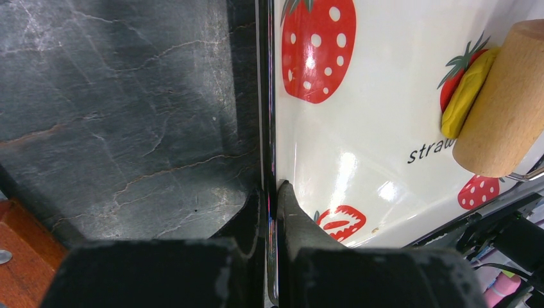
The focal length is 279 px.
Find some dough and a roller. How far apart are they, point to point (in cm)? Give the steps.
Dough: at (465, 94), depth ≈ 18.2 cm
Roller: at (506, 103), depth ≈ 16.6 cm
Offset across the image ≈ 1.6 cm
Depth offset = 18.2 − 16.6 = 1.6 cm
Distance = √(offset across the image² + depth offset²) = √(1.6² + 1.6²) = 2.3 cm
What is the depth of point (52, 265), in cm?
10.1
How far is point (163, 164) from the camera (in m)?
0.12
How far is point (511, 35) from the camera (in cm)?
15.5
